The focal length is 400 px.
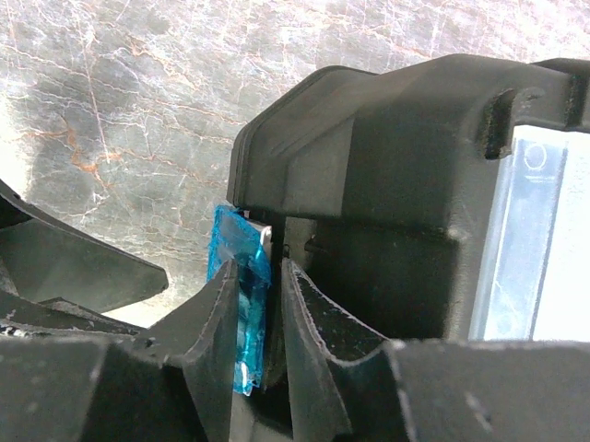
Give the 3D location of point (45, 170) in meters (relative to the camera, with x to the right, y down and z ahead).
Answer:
(-0.159, -0.032, 0.242)

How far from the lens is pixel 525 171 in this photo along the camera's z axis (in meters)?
0.103

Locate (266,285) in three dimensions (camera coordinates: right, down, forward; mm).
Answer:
(-11, 24, 148)

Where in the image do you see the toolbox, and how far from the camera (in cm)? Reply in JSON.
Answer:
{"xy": [391, 193], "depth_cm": 11.2}

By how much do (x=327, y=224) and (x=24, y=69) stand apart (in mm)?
222

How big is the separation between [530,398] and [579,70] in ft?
0.345

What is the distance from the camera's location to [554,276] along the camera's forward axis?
110 mm

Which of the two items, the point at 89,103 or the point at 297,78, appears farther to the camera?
the point at 297,78

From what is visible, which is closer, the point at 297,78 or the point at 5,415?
the point at 5,415

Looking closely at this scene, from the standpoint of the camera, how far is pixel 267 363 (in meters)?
0.151

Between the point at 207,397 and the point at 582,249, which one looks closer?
the point at 207,397

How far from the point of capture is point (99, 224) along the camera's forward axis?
10.10 inches

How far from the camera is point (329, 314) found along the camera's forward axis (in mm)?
92

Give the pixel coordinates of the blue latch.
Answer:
[241, 253]

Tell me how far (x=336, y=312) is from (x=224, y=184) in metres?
0.203

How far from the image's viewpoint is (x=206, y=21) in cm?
26.4

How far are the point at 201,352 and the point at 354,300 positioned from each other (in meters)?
0.070

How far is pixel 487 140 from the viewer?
10.0 centimetres

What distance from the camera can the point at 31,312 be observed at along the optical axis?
0.354 feet
